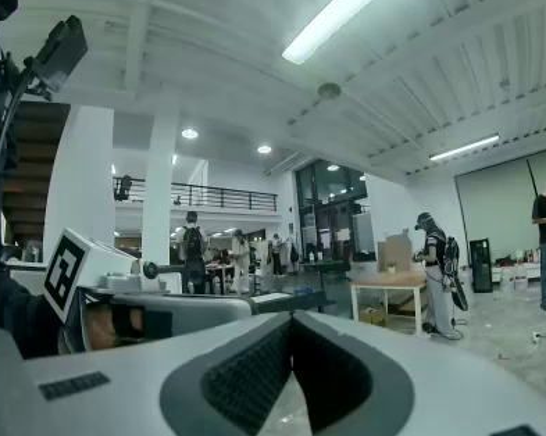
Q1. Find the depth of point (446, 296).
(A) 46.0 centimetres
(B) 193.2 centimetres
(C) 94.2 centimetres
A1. (B)

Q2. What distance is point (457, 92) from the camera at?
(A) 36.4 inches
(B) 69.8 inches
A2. (B)

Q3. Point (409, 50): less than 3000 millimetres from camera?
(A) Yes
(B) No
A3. (A)

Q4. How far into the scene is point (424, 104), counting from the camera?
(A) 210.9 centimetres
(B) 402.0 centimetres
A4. (A)

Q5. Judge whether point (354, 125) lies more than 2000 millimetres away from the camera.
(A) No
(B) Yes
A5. (B)

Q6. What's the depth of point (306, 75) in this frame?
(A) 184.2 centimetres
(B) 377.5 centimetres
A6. (A)

